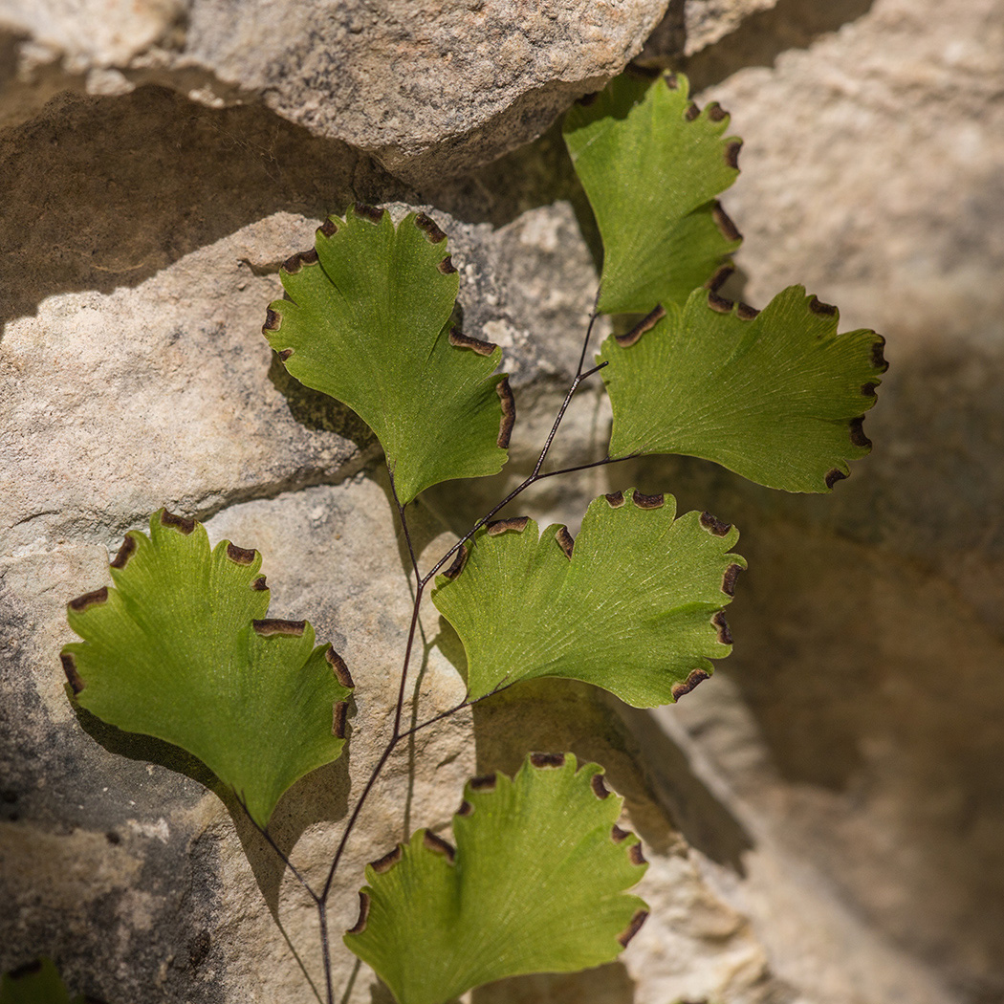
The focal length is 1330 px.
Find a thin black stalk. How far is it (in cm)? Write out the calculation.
Pixel: (539, 458)
Endpoints: (426, 584), (598, 292)
Size in pixels = sqrt((598 - 426)^2 + (584 - 292)^2) = 339 px
True size: about 2.2 cm
Distance from the camera = focal length * true size / size in pixels = 1330 * 2.2 / 339 = 8.6 cm
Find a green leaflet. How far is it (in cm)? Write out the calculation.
Pixel: (207, 663)
Endpoints: (114, 578), (327, 762)
Size in pixels = sqrt((327 - 114)^2 + (762 - 578)^2) = 281 px
True size: about 1.7 cm
Distance from the camera = focal length * true size / size in pixels = 1330 * 1.7 / 281 = 8.0 cm
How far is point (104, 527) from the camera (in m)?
0.085
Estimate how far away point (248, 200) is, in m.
0.086
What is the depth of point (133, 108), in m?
0.084
